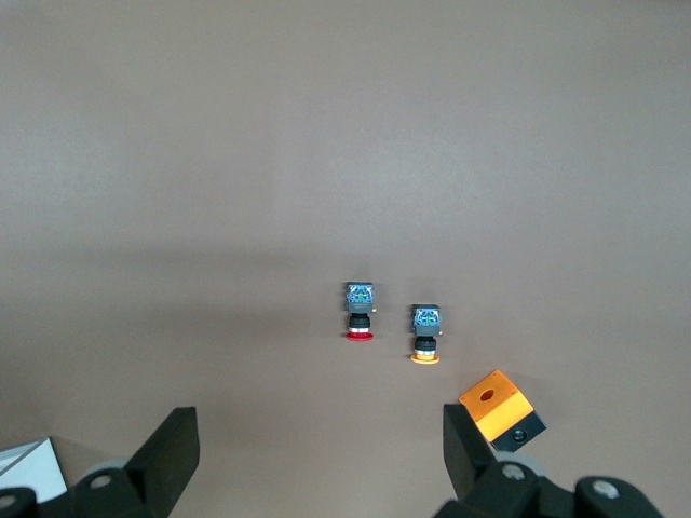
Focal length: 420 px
- i need the depth for the metal screw at [603, 488]
- Close to 9.5 centimetres.
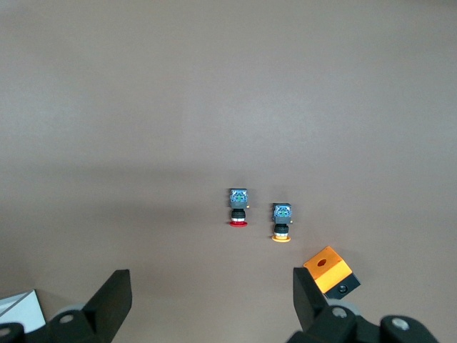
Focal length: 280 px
- i need the depth for the metal screw at [398, 323]
- Close to 9.5 centimetres.
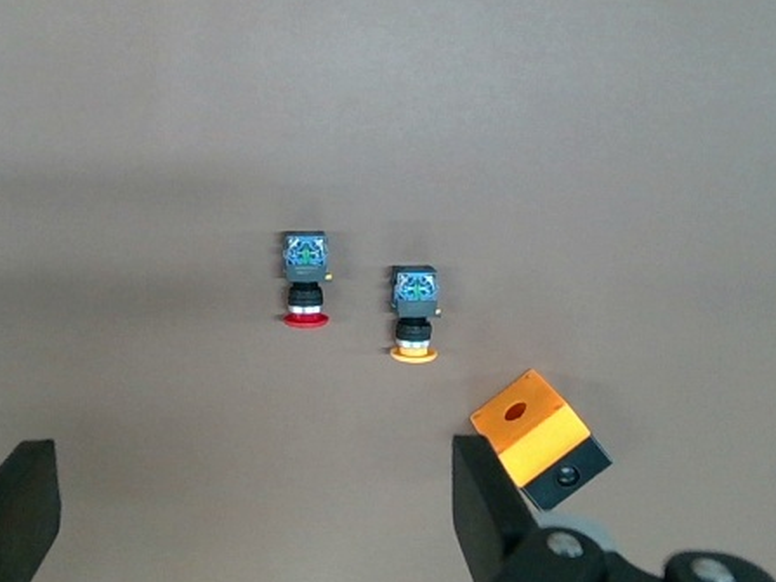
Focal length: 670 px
- i need the depth for the metal screw at [709, 570]
- Close to 9.4 centimetres.
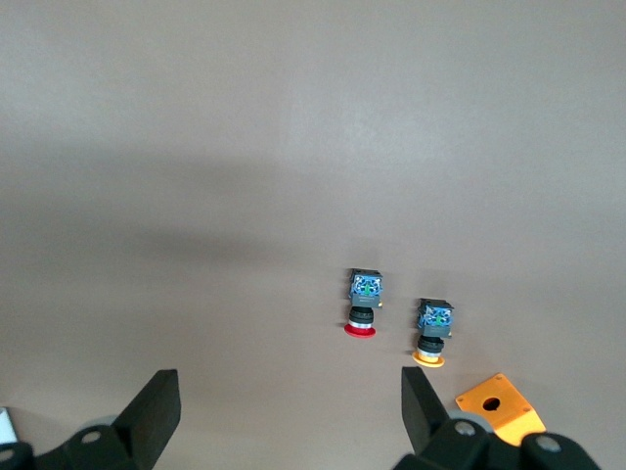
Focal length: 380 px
- i need the depth for the metal screw at [546, 443]
- Close to 9.4 centimetres.
